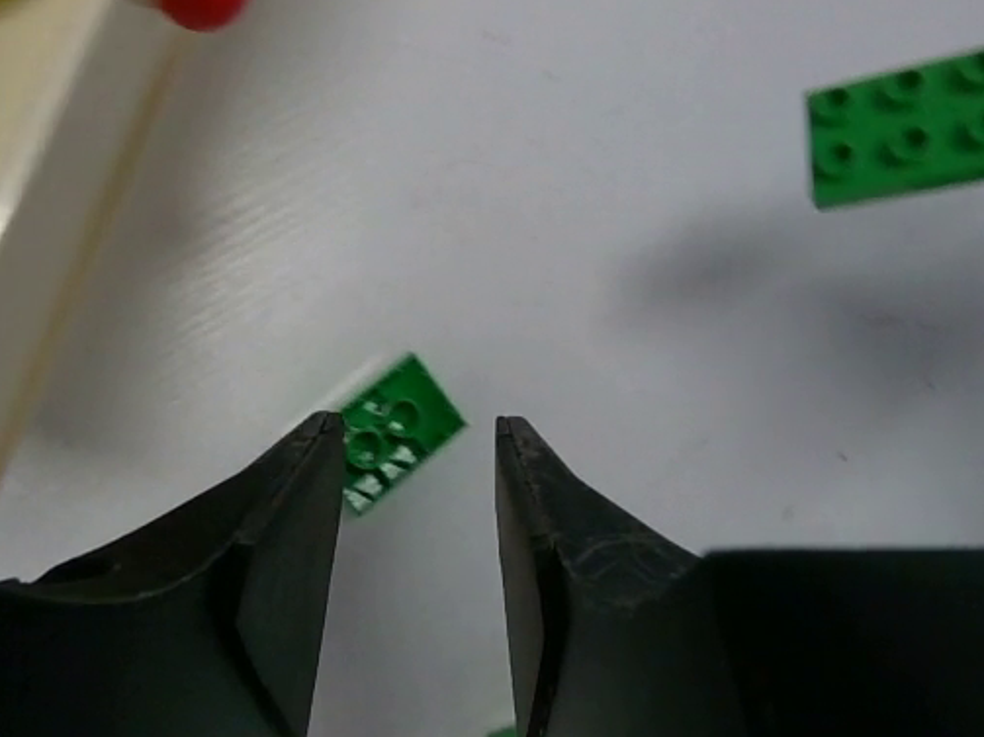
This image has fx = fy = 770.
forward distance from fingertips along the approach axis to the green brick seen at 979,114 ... 73 millimetres
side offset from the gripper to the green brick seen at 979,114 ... 129 millimetres to the right
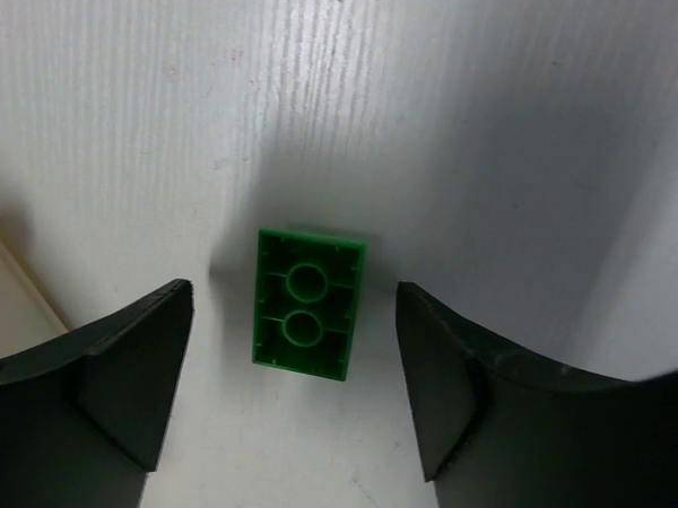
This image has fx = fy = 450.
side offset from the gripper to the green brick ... 5 millimetres to the right
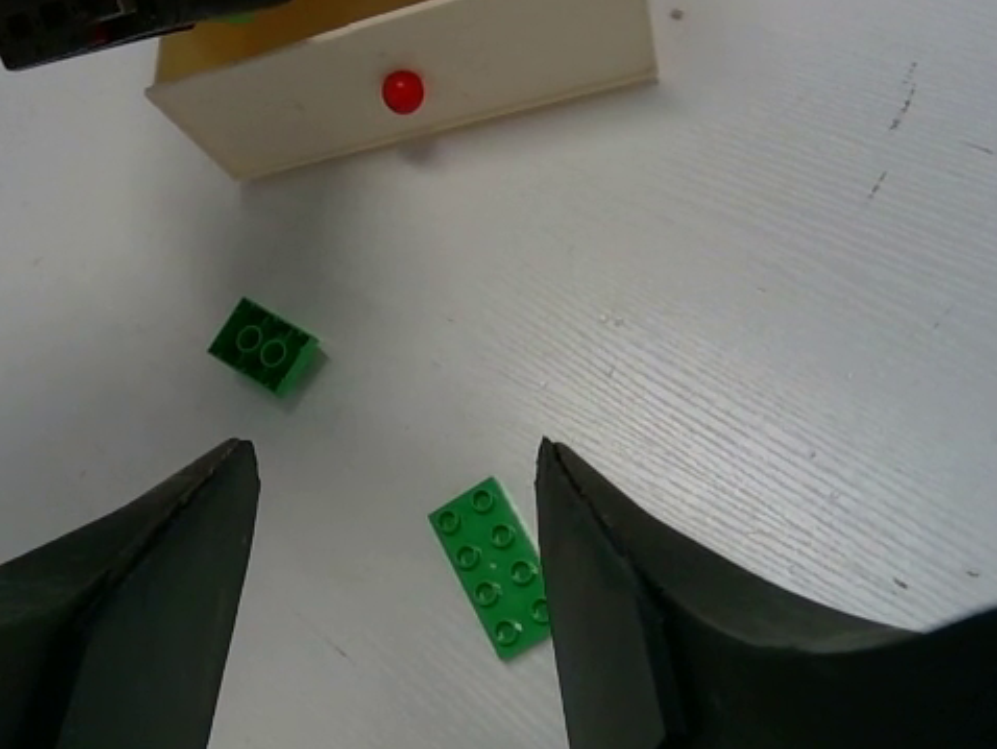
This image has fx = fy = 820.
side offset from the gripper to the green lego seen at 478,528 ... 25 millimetres to the right
